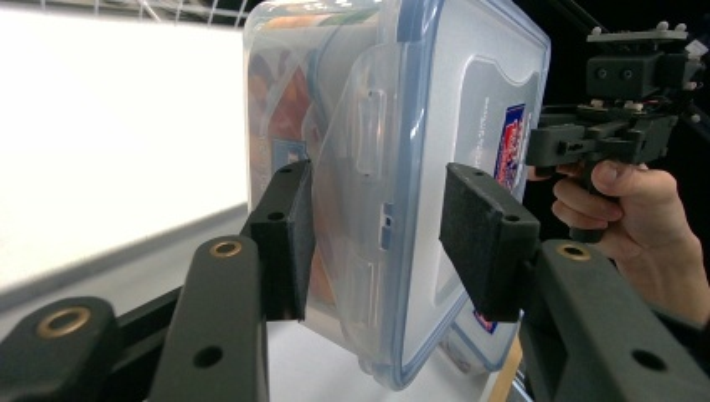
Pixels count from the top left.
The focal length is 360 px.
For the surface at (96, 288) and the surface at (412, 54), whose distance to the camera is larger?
the surface at (96, 288)

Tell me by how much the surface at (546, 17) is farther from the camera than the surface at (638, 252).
roughly 70 cm

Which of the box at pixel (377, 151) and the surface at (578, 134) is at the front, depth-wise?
the box at pixel (377, 151)

